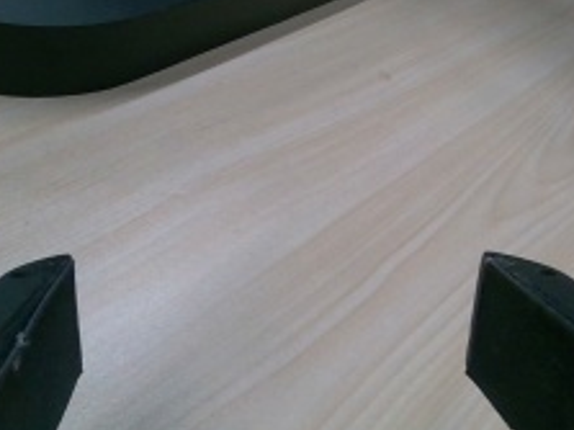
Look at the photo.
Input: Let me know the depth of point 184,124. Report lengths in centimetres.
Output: about 20.5 centimetres
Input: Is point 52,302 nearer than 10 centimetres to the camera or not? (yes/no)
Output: yes
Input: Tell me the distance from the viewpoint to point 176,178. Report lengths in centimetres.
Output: about 18.9 centimetres
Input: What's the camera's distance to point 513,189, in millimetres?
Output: about 249 millimetres
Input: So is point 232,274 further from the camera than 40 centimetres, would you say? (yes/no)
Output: no
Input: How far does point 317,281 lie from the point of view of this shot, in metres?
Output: about 0.185 metres
